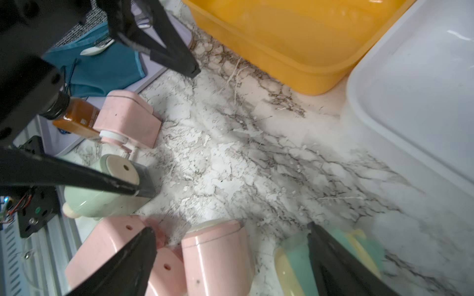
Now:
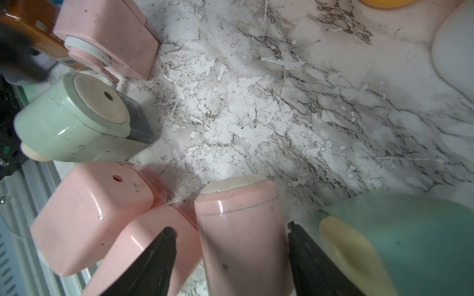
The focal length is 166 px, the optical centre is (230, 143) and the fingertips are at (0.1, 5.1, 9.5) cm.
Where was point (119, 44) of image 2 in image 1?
[135, 130]
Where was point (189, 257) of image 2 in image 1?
[178, 286]
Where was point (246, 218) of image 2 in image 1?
[211, 247]
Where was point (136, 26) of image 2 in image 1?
[146, 116]
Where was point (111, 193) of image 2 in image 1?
[125, 238]
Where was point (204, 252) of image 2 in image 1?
[186, 277]
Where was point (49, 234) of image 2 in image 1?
[78, 274]
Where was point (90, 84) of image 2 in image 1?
[115, 162]
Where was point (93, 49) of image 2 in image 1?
[117, 136]
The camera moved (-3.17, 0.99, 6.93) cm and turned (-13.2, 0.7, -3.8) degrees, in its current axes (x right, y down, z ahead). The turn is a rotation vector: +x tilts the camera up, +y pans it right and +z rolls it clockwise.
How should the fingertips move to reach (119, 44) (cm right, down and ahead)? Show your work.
Match in image 1: (135, 130)
Lens distortion: small, but non-square pixels can throw off triangulation
Depth ≈ 16.5 cm
Right of the camera ≈ -11.1 cm
Down from the camera ≈ -9.3 cm
From the fingertips = (right, down, depth) - fingertips = (-11.1, -9.3, 16.5) - (0.1, 5.1, 9.5) = (-11.2, -14.4, 7.0) cm
Is that point where the fingertips would close? no
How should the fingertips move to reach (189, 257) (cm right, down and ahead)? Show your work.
Match in image 1: (178, 286)
Lens distortion: small, but non-square pixels can throw off triangulation
Depth ≈ 12.1 cm
Right of the camera ≈ -3.0 cm
Down from the camera ≈ 7.7 cm
From the fingertips = (right, down, depth) - fingertips = (-3.0, 7.7, 12.1) - (0.1, 5.1, 9.5) = (-3.1, 2.6, 2.6) cm
Is that point where the fingertips would close? no
